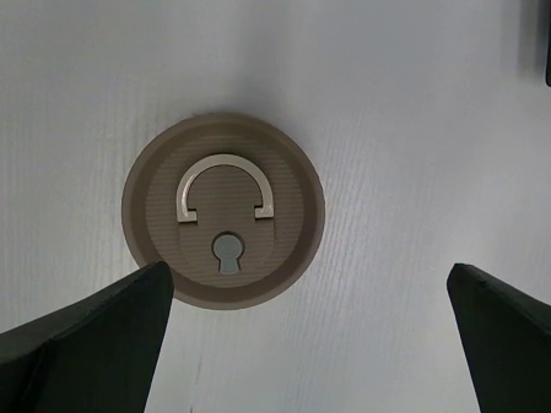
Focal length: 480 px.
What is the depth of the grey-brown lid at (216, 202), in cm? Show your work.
True span ~ 11.4 cm
Opposite edges: (150, 143), (299, 277)
Apparent span = sqrt((299 - 150)**2 + (277 - 143)**2) = 200 px
Distance = focal length * true span / apparent span = 480 * 11.4 / 200 = 27.4 cm
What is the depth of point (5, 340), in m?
0.087
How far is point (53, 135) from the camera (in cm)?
26.7
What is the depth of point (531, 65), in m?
0.301
